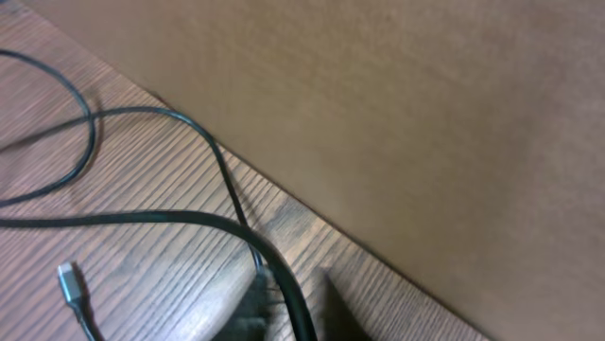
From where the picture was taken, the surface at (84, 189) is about 24.7 cm away.
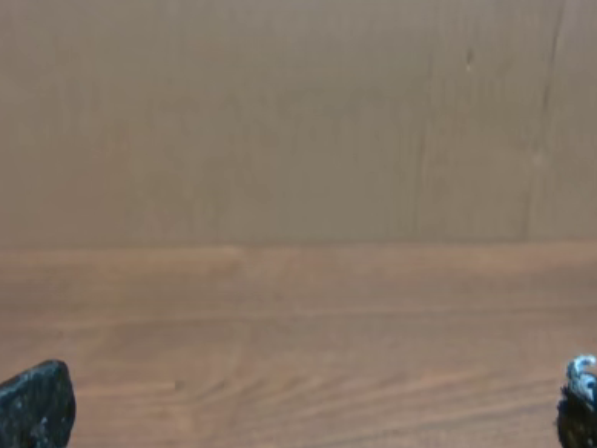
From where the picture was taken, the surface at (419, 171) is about 61.0 cm away.
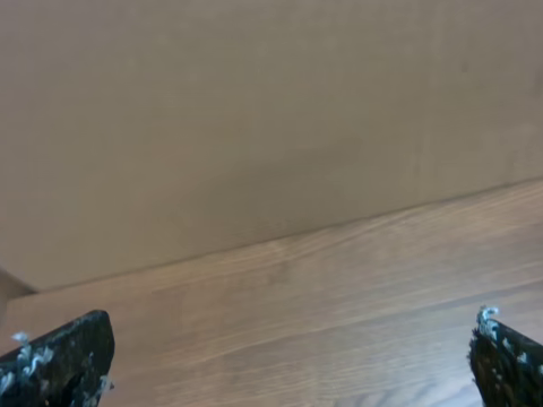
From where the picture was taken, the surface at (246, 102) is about 42.6 cm away.
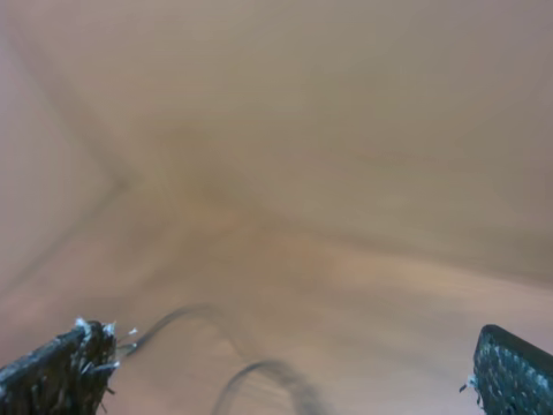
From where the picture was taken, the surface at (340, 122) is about 46.6 cm away.
